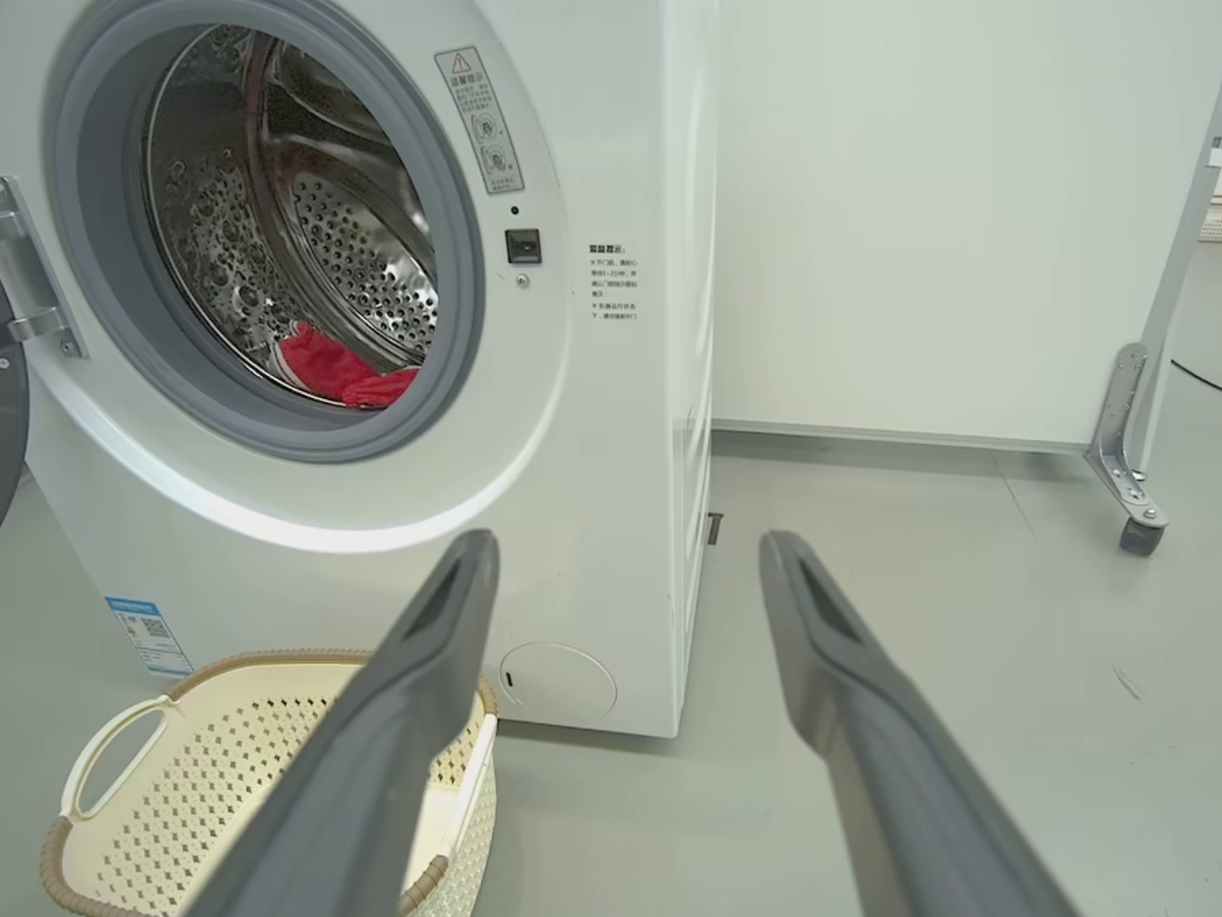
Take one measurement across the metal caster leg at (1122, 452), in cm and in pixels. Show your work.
Physical size ≈ 23.8 cm
Edges: (1113, 372), (1135, 553)
Apparent size = √((1135 − 1113)² + (553 − 372)²) = 182 px
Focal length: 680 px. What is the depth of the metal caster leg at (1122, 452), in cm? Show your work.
Depth = focal length × physical size ÷ apparent size = 680 × 23.8 ÷ 182 = 88.9 cm
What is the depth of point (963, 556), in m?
0.853
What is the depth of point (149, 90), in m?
0.463
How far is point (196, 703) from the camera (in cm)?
53.7
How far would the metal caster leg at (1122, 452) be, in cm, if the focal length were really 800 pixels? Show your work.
Depth = focal length × physical size ÷ apparent size = 800 × 23.8 ÷ 182 = 104.6 cm
